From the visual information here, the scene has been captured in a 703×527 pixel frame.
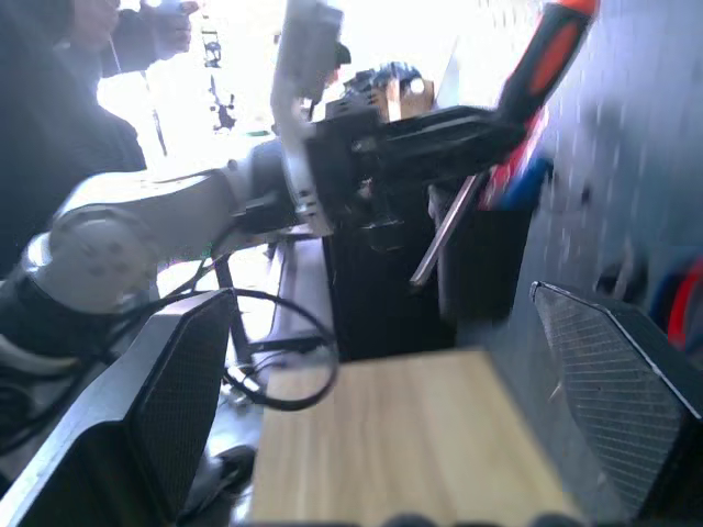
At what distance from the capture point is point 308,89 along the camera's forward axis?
0.19 metres

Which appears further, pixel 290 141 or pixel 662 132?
pixel 662 132

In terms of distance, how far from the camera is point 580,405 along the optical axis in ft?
0.29

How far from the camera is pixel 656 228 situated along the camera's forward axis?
24.5cm

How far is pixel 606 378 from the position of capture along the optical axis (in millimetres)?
78

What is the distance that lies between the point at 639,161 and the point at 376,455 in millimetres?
353

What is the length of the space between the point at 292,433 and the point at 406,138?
0.39m

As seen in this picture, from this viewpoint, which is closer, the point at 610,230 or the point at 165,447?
the point at 165,447

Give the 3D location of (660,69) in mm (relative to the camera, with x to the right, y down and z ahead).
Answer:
(174, -105, 235)

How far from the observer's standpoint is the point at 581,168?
316 millimetres

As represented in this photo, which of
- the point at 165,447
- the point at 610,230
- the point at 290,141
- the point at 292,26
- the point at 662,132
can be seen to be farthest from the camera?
the point at 610,230

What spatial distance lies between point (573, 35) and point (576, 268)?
19.0 cm

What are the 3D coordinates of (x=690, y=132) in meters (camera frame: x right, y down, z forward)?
(0.176, -0.066, 0.218)

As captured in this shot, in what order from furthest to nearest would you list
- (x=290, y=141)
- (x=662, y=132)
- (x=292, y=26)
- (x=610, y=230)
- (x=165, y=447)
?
(x=610, y=230) → (x=662, y=132) → (x=290, y=141) → (x=292, y=26) → (x=165, y=447)

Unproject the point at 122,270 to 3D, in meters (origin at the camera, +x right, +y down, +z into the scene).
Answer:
(-0.118, 0.005, 0.231)

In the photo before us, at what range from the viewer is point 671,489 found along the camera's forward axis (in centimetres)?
6.4

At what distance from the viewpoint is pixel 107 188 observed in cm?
23.3

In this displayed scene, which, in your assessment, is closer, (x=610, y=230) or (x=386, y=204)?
(x=386, y=204)

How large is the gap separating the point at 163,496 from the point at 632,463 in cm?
7.6

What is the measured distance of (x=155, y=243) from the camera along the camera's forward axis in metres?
0.23

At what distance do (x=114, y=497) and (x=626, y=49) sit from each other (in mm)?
328

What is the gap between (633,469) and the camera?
0.07m

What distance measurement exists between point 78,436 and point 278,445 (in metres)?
0.46
